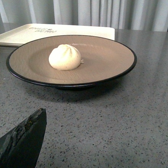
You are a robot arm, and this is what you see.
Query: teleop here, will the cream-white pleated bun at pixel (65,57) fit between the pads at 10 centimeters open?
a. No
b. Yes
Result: b
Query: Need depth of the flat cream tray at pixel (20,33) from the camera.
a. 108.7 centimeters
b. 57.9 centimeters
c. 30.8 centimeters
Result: b
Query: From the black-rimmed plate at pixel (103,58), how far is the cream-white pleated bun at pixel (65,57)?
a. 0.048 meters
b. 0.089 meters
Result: b
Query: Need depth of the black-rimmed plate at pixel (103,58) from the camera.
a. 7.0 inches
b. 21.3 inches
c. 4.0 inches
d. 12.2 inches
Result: d
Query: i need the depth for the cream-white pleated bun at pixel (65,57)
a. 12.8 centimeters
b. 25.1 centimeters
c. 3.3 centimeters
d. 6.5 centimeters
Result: b
